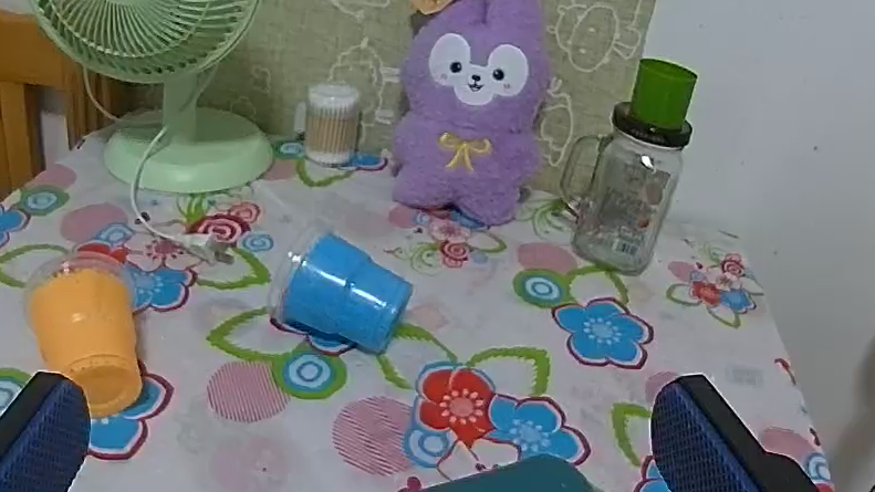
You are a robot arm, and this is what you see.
Input: Please state which is smaller in reality, the blue cup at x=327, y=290 or the purple plush toy.
Output: the blue cup
Input: Horizontal direction for moving the blue cup to the purple plush toy? (left/right)
Output: right
Input: The purple plush toy doesn't move. Which direction in the frame, up or down, does the blue cup have to travel to reach it?
Output: up
